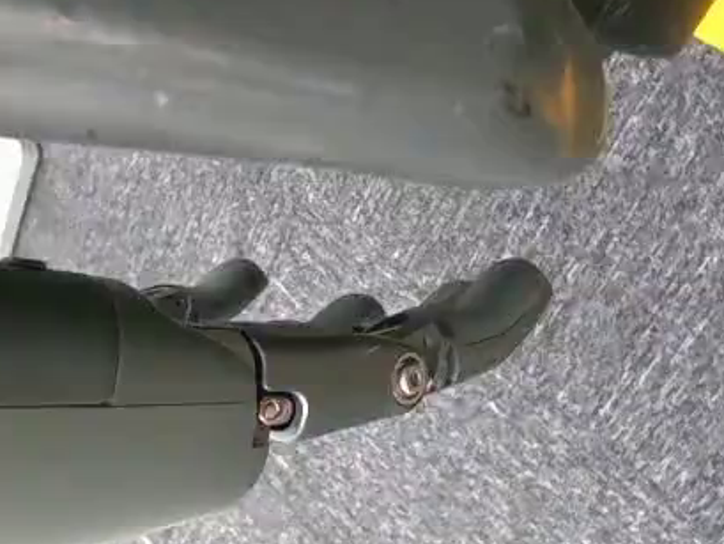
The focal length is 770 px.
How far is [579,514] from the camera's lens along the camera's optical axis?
546 mm

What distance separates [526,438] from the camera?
1.862 ft

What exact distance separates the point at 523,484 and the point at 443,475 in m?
0.072

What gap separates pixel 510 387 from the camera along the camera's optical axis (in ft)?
1.875

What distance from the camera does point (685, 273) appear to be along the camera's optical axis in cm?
47.9

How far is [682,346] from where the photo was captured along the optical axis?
0.486 metres

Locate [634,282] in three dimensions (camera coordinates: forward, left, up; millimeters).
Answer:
(501, -176, -6)

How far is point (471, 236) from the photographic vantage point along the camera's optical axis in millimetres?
580

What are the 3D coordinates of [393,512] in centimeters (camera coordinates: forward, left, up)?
(66.1, -2.6, -20.2)

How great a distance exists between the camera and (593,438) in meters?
0.533

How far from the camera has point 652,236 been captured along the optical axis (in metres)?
0.490

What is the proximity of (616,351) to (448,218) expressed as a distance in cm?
15.8

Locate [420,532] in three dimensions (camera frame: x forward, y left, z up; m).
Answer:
(0.644, -0.047, -0.212)

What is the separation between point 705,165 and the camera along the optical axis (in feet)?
1.520
